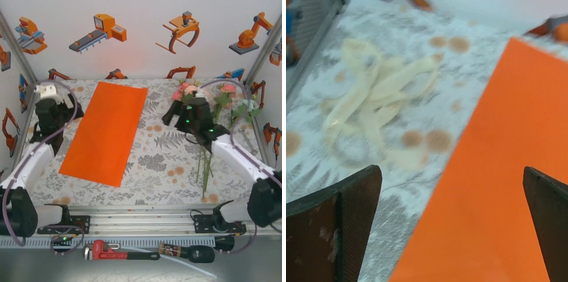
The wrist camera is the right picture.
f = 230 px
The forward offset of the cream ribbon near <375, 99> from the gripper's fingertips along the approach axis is 7.7 in.
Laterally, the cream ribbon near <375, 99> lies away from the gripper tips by 4.6 in to the left.
